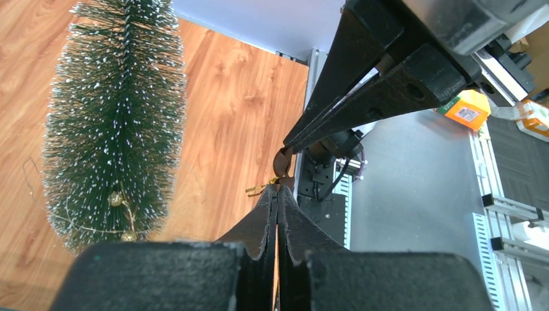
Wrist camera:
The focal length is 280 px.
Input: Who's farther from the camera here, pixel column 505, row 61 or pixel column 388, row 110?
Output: pixel column 388, row 110
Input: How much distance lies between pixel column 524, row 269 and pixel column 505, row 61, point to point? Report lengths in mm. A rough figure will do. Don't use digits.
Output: eight hundred six millimetres
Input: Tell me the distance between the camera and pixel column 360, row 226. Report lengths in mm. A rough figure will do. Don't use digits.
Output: five hundred sixty-three millimetres
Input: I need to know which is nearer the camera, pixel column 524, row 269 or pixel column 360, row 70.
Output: pixel column 360, row 70
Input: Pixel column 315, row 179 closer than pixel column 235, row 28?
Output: yes
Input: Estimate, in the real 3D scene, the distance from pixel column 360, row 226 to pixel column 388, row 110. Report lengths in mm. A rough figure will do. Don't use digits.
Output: four hundred seventy-six millimetres
